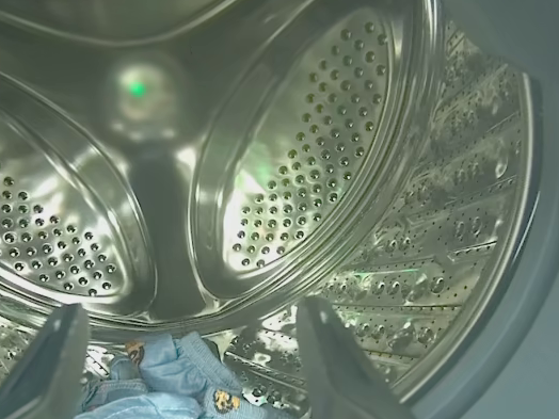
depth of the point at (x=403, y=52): 45.7 centimetres
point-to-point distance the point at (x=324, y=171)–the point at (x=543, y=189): 29.8 centimetres
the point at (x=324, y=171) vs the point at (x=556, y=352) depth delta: 29.5 centimetres
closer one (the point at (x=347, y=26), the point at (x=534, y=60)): The point at (x=534, y=60)
